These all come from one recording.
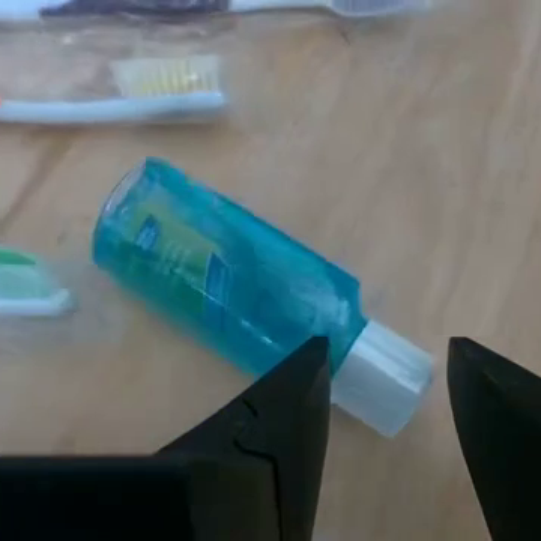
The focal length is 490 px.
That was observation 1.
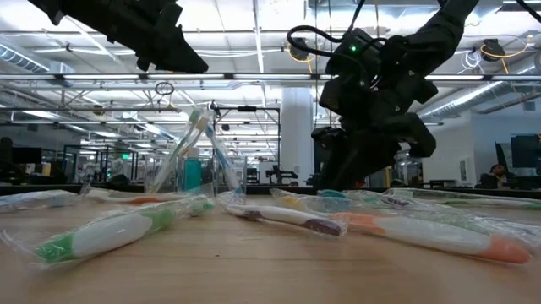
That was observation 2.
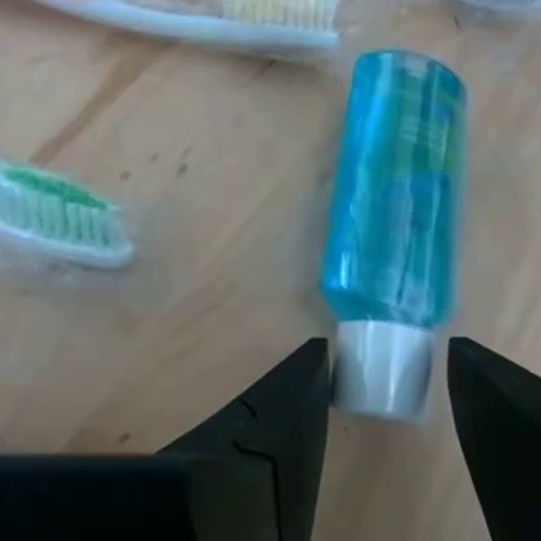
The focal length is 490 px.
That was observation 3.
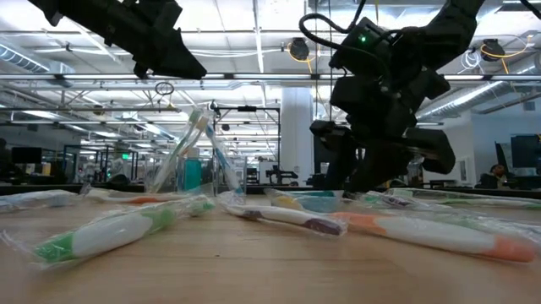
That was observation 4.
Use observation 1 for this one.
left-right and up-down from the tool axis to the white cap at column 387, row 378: Right by 0.000 m, then down by 0.006 m
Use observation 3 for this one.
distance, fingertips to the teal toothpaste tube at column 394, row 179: 0.039 m
